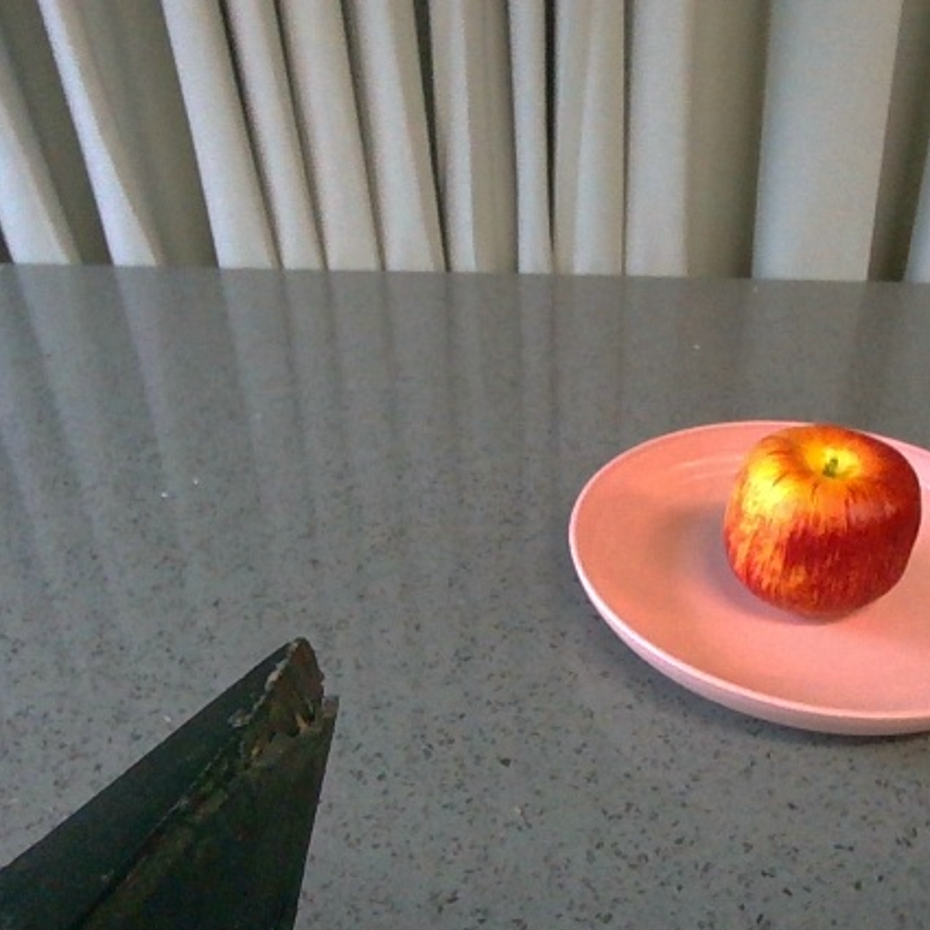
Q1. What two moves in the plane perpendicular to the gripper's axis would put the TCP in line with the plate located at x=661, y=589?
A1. right 1.9 cm, then down 15.0 cm

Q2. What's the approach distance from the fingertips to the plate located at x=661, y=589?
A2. 20.5 cm

